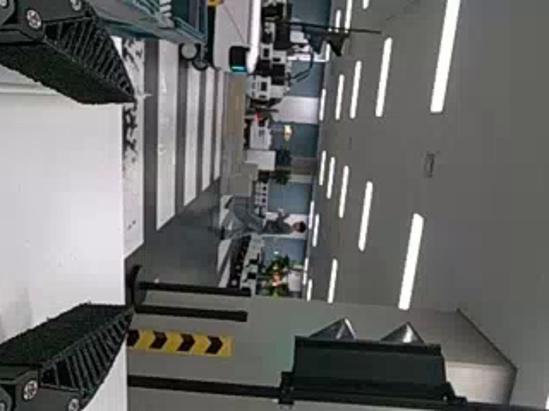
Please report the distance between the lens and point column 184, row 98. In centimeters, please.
375.8 cm
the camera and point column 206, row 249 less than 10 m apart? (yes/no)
Yes
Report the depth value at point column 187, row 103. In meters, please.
3.926 m
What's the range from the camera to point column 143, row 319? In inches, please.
103.7 in
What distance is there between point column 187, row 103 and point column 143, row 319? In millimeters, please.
2297 mm
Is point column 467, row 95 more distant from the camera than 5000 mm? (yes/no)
No
